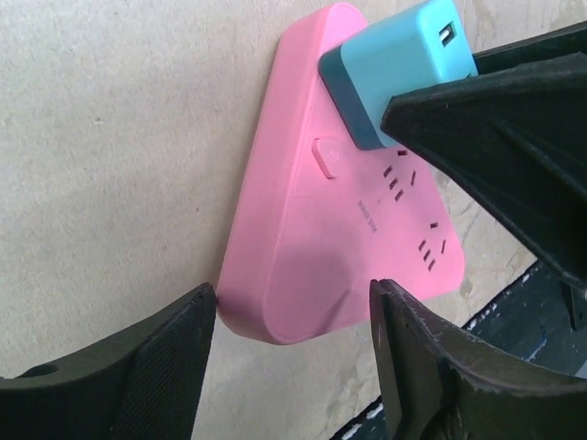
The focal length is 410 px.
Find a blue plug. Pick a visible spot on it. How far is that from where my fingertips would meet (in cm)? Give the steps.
Where the fingertips would meet: at (298, 286), depth ≈ 14.8 cm
Blue plug: at (409, 54), depth ≈ 12.5 cm
Ahead = object depth - fingertip depth = 12.5 - 14.8 = -2.3 cm
Right of the fingertips ≈ 3.5 cm
Down from the fingertips ≈ -7.4 cm
Straight-line distance = sqrt(ahead^2 + right^2 + down^2) = sqrt((-2.3)^2 + 3.5^2 + (-7.4)^2) = 8.5 cm
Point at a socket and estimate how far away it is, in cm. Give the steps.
Pixel: (340, 210)
Edges: (266, 93), (357, 322)
Span in pixels = sqrt((357 - 266)^2 + (322 - 93)^2) = 246 px
True span ≈ 9.9 cm
Depth = focal length * true span / span in pixels = 410 * 9.9 / 246 = 16.5 cm
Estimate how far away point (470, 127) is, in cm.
12.3
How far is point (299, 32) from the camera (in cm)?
16.2
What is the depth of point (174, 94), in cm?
15.8
